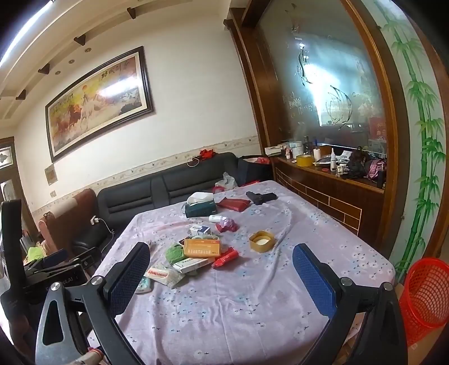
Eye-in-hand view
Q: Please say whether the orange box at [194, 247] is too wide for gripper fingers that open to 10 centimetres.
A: no
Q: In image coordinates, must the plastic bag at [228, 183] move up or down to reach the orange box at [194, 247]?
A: down
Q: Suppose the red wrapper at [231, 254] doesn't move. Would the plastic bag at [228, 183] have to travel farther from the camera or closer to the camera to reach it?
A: closer
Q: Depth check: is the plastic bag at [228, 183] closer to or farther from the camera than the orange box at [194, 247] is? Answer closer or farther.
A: farther
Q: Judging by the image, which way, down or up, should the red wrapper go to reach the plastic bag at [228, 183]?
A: up
